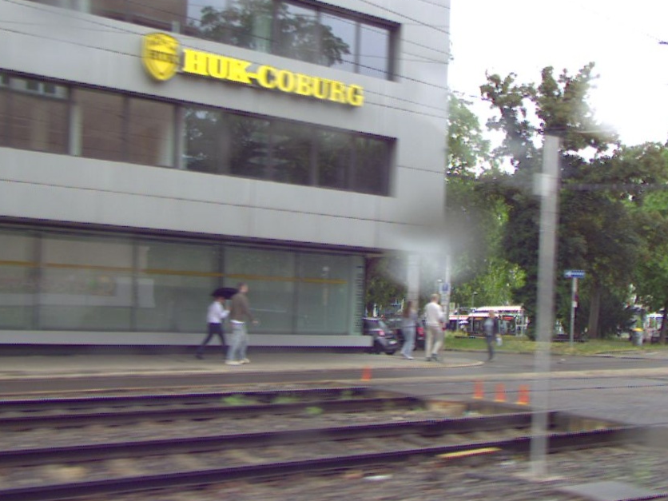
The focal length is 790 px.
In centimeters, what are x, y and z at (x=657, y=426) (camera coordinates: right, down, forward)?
(418, 221, 1032)

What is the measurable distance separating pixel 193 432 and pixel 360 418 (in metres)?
3.15

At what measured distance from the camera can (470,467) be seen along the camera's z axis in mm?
7211

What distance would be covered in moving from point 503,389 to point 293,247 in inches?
428

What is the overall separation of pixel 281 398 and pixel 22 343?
10.3 meters

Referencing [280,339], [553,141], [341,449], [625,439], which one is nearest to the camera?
[553,141]

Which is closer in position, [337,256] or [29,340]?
[29,340]

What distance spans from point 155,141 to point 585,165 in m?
25.5

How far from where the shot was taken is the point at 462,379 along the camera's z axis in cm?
1527

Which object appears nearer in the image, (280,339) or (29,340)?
(29,340)

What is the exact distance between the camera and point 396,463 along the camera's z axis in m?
7.71

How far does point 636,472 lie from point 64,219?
47.5ft

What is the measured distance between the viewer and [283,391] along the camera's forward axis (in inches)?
505

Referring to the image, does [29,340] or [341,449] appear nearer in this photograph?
[341,449]

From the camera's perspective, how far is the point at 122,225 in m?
18.8

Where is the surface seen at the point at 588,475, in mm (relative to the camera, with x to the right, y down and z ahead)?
(2218, 1899, 6897)

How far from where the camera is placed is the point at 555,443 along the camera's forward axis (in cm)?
938

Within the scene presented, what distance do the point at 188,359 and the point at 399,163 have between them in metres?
8.09

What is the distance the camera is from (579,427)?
9.83 m

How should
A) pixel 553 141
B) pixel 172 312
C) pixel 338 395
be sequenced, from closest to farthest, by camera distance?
pixel 553 141
pixel 338 395
pixel 172 312

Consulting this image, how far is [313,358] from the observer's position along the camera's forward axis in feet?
67.5

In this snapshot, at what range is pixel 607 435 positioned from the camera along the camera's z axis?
10009 mm

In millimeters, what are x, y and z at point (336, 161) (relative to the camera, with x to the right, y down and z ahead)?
(61, -2837, 26778)
